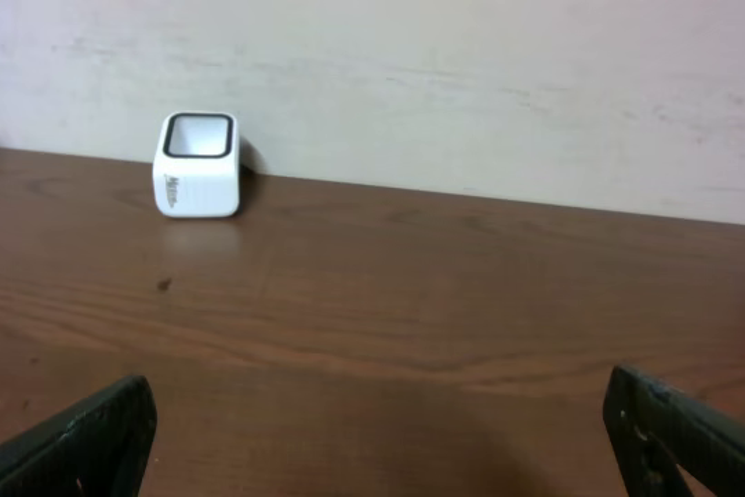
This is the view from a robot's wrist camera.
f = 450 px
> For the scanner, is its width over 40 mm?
yep
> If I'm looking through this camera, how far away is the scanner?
461 mm from the camera.
